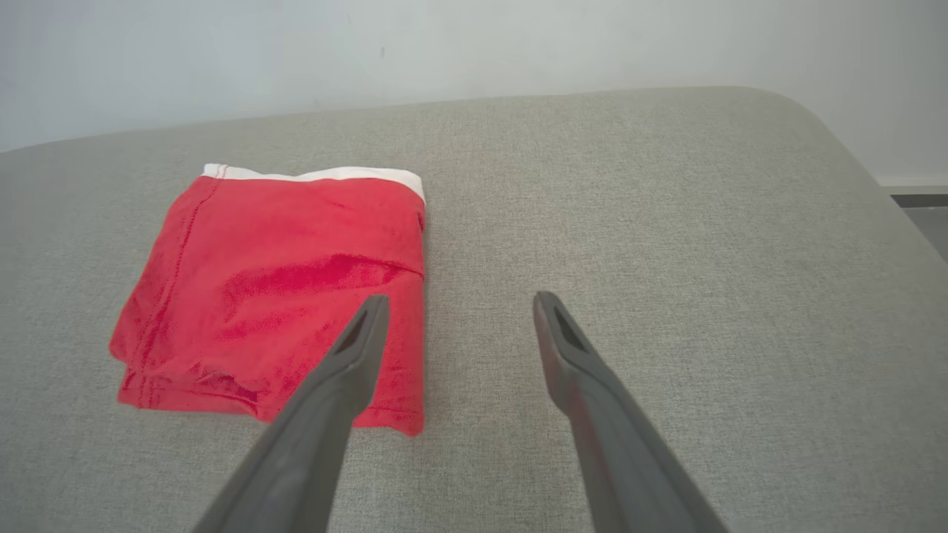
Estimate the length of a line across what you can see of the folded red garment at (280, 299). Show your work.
True size ≈ 17.0 cm
Edges: (130, 294), (423, 304)
Size in the image = sqrt((423 - 130)^2 + (304 - 294)^2) = 293 px
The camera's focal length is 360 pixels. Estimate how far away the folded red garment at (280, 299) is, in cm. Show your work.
Depth = focal length * true size / size in the image = 360 * 17.0 / 293 = 20.9 cm
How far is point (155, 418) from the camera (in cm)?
20.9
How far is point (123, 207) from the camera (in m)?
0.31
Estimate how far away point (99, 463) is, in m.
0.20
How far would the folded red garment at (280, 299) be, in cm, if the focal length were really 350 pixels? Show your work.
Depth = focal length * true size / size in the image = 350 * 17.0 / 293 = 20.3 cm
